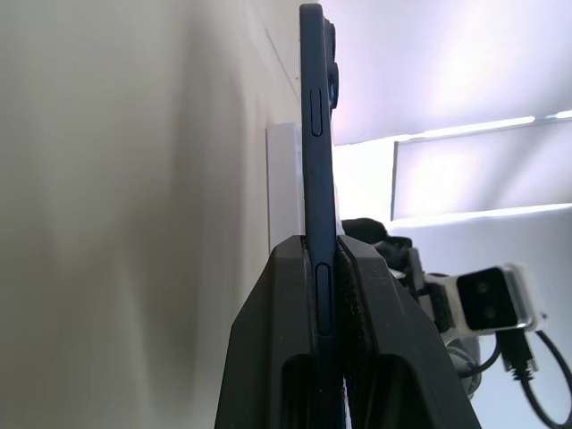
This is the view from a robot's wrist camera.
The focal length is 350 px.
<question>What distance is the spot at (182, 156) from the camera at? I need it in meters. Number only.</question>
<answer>0.152</answer>
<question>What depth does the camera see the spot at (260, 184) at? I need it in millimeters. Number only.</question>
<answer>263</answer>
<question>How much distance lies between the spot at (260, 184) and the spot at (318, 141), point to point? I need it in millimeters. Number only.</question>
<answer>172</answer>
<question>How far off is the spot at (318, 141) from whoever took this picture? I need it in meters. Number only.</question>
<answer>0.093</answer>
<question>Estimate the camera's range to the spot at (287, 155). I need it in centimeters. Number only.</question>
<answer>28.1</answer>
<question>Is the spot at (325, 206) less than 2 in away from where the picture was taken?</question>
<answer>no</answer>
